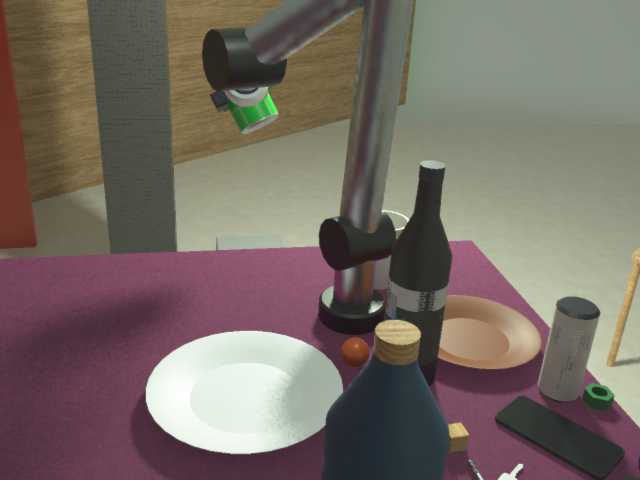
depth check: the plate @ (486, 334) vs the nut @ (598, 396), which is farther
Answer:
plate
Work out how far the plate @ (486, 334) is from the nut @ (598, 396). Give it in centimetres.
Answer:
19.1
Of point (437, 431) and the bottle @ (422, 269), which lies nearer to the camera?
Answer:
point (437, 431)
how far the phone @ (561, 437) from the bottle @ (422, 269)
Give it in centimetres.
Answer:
26.1
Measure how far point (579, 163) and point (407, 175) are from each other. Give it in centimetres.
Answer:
133.9
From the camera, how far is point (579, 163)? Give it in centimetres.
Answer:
480.7
